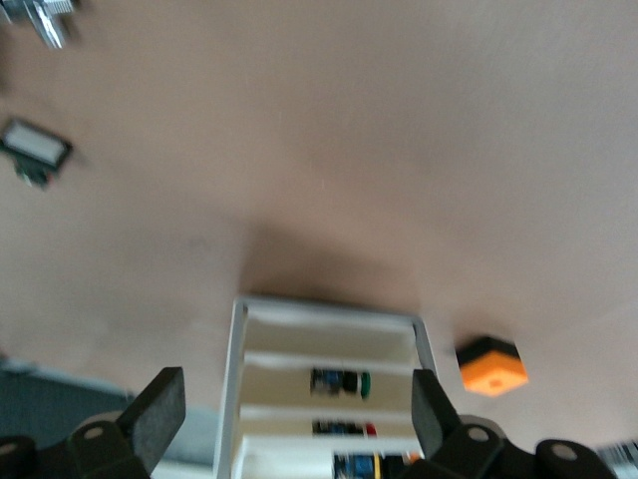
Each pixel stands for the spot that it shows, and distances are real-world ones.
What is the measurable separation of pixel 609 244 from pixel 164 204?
53.6 centimetres

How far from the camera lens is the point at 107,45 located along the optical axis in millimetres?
297

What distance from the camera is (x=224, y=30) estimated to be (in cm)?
29.0

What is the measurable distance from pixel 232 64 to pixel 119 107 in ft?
0.366

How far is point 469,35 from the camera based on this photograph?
294 millimetres

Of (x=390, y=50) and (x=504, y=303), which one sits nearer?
(x=390, y=50)

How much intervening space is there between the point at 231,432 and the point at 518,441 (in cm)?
104.1

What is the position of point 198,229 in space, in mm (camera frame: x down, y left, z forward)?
(-17, 143, 449)

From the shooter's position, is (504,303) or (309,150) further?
(504,303)

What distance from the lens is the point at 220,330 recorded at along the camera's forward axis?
622 mm

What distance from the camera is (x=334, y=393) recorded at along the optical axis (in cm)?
51.4

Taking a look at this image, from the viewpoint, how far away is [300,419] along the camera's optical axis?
46.4 centimetres

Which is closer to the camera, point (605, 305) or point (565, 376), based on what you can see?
point (605, 305)

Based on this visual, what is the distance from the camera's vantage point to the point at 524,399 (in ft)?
2.840

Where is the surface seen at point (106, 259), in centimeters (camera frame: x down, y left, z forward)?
(2.1, 27.5, 48.9)

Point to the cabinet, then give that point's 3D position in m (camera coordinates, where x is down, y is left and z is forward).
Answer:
[329, 344], at (0.147, -0.011, 0.562)

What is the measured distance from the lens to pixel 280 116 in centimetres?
34.3

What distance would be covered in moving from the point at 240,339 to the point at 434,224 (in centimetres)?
27.9
